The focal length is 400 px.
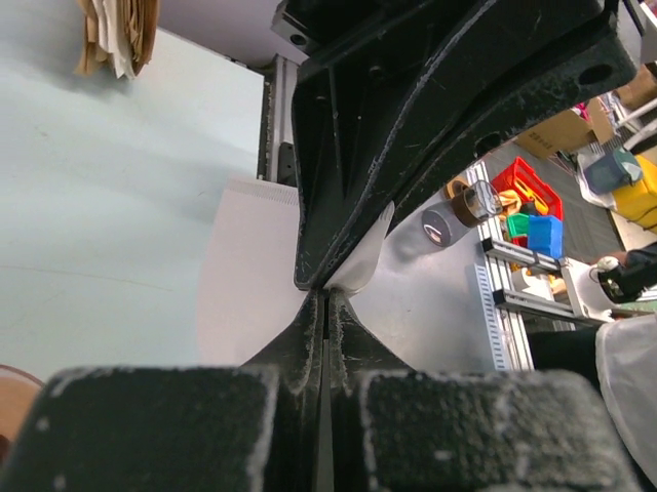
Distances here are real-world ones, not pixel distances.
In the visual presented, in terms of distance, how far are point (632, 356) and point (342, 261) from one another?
96.2cm

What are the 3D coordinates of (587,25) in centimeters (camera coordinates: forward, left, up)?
(9.9, -6.4, 5.6)

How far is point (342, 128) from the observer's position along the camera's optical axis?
0.14 m

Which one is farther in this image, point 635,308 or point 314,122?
point 635,308

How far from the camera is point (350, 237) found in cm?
13.9

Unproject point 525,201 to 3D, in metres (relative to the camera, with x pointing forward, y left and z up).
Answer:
(2.454, -1.187, 0.293)

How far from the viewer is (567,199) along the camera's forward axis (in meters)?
3.38

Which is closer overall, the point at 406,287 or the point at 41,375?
the point at 41,375

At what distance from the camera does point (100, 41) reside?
1.573 ft

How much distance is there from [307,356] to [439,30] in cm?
9.5

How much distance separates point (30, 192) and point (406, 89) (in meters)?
0.48

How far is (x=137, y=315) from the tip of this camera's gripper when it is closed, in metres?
0.38

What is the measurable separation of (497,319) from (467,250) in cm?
15.2

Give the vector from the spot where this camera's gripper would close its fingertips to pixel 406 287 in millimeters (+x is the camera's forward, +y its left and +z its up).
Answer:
(553, -131, -50)

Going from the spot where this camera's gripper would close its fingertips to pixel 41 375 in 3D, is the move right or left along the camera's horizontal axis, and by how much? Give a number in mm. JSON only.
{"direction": "left", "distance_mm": 280}

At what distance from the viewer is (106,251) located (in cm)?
46.3

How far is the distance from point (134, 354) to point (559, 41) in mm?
465

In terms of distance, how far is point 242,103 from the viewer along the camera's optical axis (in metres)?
0.68

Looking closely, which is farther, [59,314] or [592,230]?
[592,230]

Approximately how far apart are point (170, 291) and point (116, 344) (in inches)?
3.32

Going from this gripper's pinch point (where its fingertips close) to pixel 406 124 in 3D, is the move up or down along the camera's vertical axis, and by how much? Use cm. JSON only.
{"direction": "up", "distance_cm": 5.4}

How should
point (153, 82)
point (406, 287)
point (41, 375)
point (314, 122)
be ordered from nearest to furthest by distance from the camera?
point (314, 122) → point (41, 375) → point (153, 82) → point (406, 287)

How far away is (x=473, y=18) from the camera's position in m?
0.10

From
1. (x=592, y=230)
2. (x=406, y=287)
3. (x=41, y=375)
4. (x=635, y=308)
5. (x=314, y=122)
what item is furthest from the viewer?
(x=592, y=230)

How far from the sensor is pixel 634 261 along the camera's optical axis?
2.893ft

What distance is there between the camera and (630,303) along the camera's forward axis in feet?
3.14

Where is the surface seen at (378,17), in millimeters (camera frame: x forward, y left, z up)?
(124, -14, 72)
